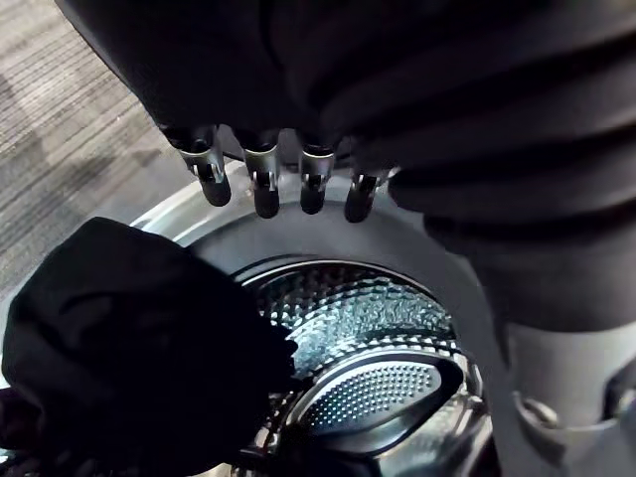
Tell me how far it is between the black garment located at (130, 348) and the washing machine located at (178, 210). (in meters)
0.12 metres
Give me the range from the camera to the black garment located at (130, 348). (in meters)
0.24 metres
please estimate depth for the washing machine located at (178, 210)
(in meters)
0.25 metres
From where the camera sits, does the point at (249, 226) lie nearer than the point at (538, 448)?
Nope
Which one is more in the foreground, the point at (127, 137) or the point at (202, 64)?
The point at (202, 64)
Depth order question: does the point at (5, 89) come after the point at (322, 117) going away from the camera?
Yep
I want to know how far the point at (157, 99) is from the camera. (in meters)
0.09 metres
